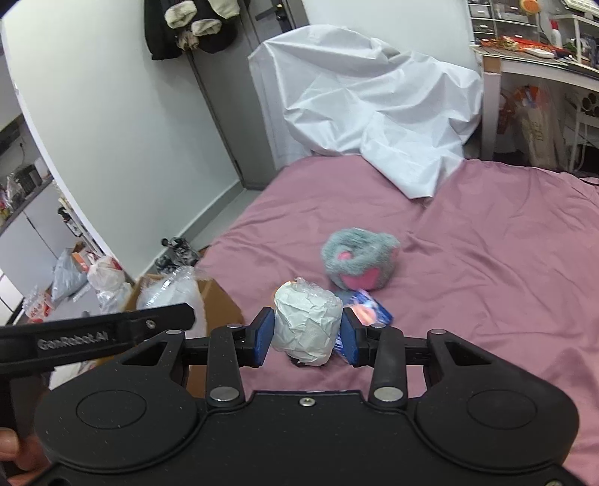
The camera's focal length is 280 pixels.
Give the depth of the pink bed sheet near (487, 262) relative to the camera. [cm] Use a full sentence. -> From the lens, the pink bed sheet near (487, 262) is about 30.6 centimetres away.
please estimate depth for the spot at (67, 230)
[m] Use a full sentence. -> The spot at (67, 230) is at a depth of 1.637 metres.
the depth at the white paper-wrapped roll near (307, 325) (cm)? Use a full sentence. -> Seen from the camera, the white paper-wrapped roll near (307, 325) lies at a depth of 12.7 centimetres.
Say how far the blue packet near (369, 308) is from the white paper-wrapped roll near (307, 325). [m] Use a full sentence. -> As the crow flies, the blue packet near (369, 308) to the white paper-wrapped roll near (307, 325) is 0.183 metres.
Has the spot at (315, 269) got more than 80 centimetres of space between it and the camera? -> no
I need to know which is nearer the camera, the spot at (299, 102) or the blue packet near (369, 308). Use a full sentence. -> Of the spot at (299, 102) and the blue packet near (369, 308), the one in front from the camera's view is the blue packet near (369, 308).
